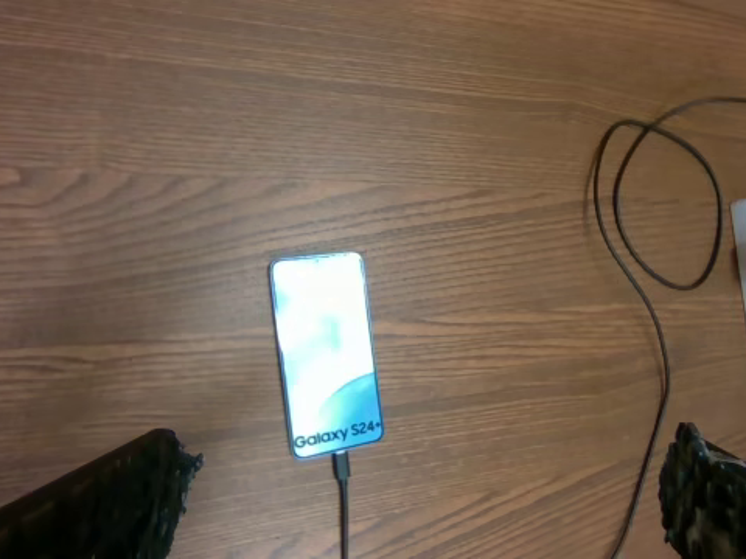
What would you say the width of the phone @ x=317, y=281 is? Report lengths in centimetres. 7.3 centimetres
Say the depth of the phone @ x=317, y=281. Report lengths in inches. 16.1 inches
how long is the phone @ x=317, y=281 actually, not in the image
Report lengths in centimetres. 15.8 centimetres
